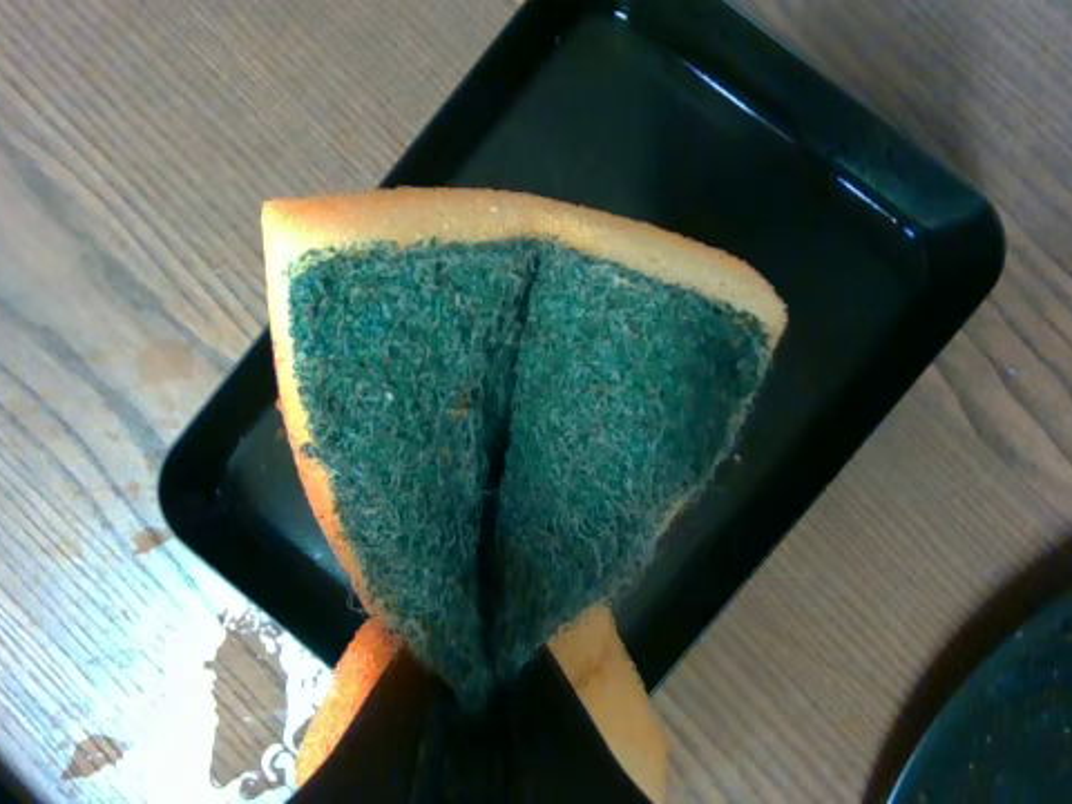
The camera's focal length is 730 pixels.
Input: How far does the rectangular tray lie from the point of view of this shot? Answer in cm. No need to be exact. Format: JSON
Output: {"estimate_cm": 28}
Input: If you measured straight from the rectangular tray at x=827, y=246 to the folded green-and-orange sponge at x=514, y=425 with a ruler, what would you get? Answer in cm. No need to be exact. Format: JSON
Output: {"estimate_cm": 25}
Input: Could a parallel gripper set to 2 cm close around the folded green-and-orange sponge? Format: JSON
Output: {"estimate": false}
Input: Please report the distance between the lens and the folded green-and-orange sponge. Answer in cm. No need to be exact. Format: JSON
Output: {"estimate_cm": 7}
